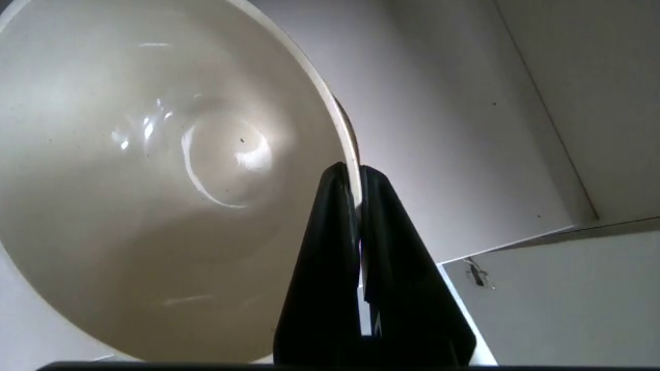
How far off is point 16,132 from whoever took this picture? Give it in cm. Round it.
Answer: around 13 centimetres
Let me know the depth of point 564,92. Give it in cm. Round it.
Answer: around 18 centimetres
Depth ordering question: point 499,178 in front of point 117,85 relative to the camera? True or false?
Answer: false
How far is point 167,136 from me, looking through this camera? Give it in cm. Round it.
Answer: around 16 centimetres
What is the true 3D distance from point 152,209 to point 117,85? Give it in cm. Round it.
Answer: around 6 centimetres
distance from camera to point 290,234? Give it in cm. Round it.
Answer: around 16 centimetres
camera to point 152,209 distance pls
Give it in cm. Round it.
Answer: around 16 centimetres
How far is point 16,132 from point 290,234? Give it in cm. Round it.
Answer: around 12 centimetres
